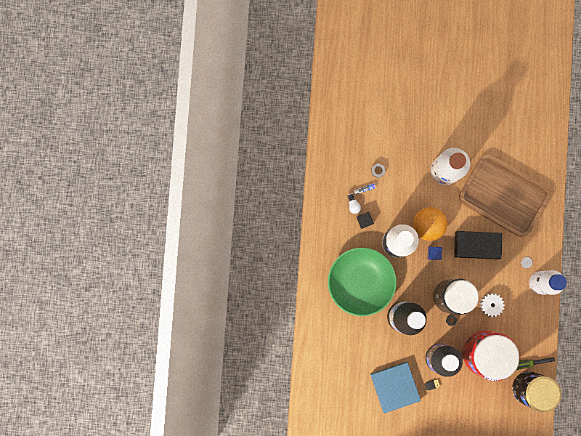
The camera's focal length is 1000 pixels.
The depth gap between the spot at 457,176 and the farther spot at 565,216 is 0.98 m.
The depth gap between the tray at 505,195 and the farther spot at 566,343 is 0.85 m.
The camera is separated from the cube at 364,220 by 1.96 m.
